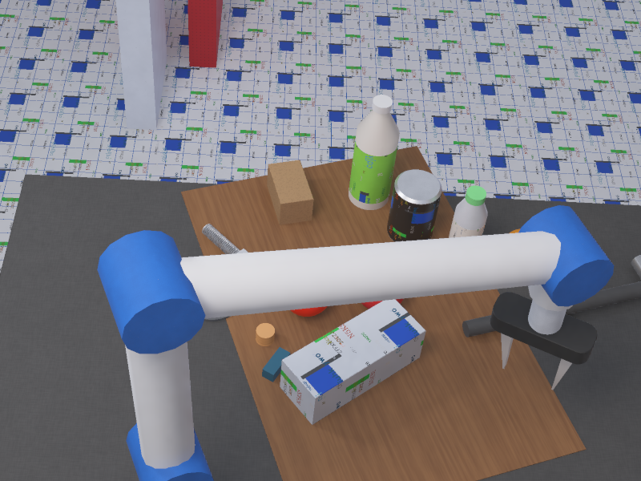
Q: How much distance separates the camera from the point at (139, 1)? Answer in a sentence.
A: Looking through the camera, the point at (139, 1) is about 2.82 metres away.
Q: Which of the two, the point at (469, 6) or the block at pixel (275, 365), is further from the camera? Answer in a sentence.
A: Between the block at pixel (275, 365) and the point at (469, 6), the one that lies farther from the camera is the point at (469, 6).
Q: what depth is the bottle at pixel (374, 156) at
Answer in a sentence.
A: The bottle at pixel (374, 156) lies at roughly 1.71 metres from the camera.
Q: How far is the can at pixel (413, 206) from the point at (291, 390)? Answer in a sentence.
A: The 3D distance between the can at pixel (413, 206) and the point at (291, 390) comes to 0.35 metres.
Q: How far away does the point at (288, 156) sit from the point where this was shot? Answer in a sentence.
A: The camera sees the point at (288, 156) at a depth of 3.13 metres.
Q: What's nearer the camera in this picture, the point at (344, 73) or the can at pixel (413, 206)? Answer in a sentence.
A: When the point at (344, 73) and the can at pixel (413, 206) are compared by distance to the camera, the closer is the can at pixel (413, 206).
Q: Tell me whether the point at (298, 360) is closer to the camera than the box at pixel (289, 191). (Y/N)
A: Y
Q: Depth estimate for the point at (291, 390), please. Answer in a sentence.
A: The distance between the lens and the point at (291, 390) is 1.53 metres.
